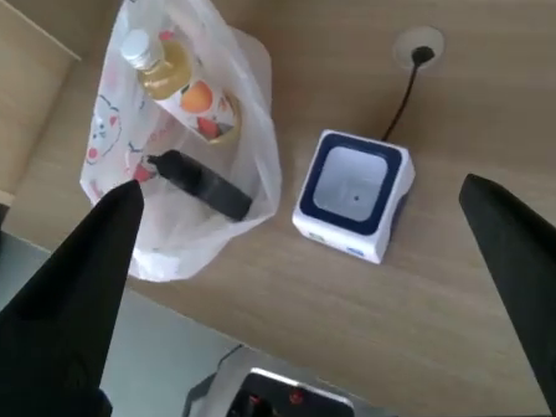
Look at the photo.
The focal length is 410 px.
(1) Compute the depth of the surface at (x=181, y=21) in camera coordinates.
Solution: Approximately 18.5 inches
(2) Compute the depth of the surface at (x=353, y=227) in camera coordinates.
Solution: Approximately 14.7 inches
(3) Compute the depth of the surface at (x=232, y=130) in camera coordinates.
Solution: Approximately 19.7 inches
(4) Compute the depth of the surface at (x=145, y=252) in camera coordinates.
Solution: Approximately 17.4 inches
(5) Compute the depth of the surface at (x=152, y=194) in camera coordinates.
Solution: Approximately 20.5 inches
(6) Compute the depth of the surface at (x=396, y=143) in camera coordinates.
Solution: Approximately 17.4 inches
